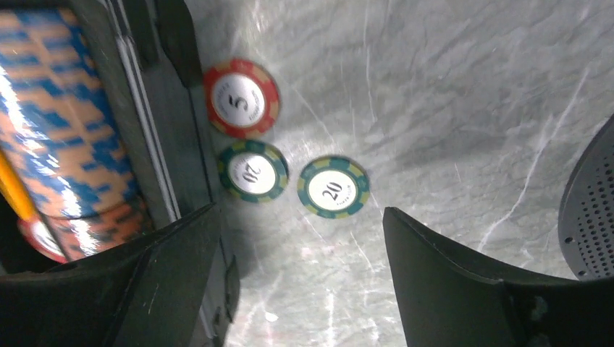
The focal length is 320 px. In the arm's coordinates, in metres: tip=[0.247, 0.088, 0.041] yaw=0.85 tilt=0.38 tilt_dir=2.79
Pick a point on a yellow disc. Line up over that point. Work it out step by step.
Yellow disc: at (14, 191)
Going straight down, the gripper lands at: (310, 177)
Gap right in the picture ≈ -0.117 m
Gap up in the picture ≈ 0.018 m (as if seen from straight overhead; perspective puts the point's pixel below the landing spot)
Picture right, in the arm's axes = (cos(yaw), sin(yaw)) = (cos(0.85), sin(0.85)) = (0.660, 0.751)
Picture up, in the arm's axes = (-sin(yaw), cos(yaw)) = (-0.751, 0.660)
Move = gap right · picture right + gap up · picture up = -0.117 · (0.660, 0.751) + 0.018 · (-0.751, 0.660) = (-0.091, -0.076) m
New position = tip + move = (0.247, 0.088) + (-0.091, -0.076) = (0.156, 0.012) m
Distance to move = √((-0.091)² + (-0.076)²) = 0.119 m
Lined up before the move (within 0.02 m)? 0.119 ≥ 0.02, so no
